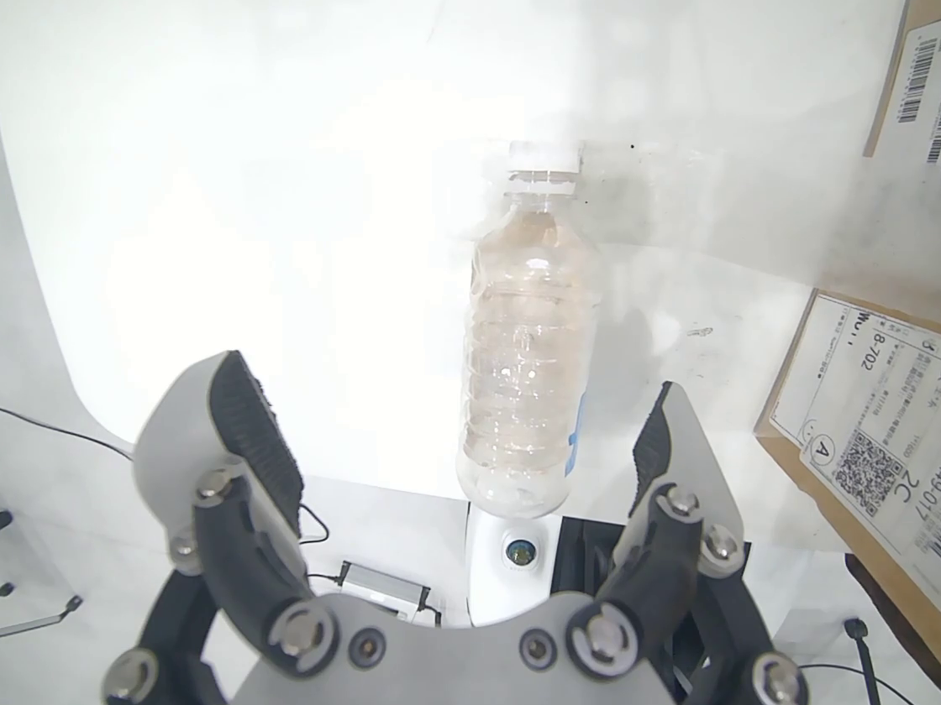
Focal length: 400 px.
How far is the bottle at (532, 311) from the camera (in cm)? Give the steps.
True size ≈ 17.4 cm
Opposite edges: (512, 517), (550, 144)
Size in the image = √((550 - 512)² + (517 - 144)²) = 375 px
Distance = focal length × true size / size in the image = 400 × 17.4 / 375 = 18.6 cm
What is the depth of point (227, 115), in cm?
20.3
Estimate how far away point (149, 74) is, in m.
0.199
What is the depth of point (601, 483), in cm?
27.1
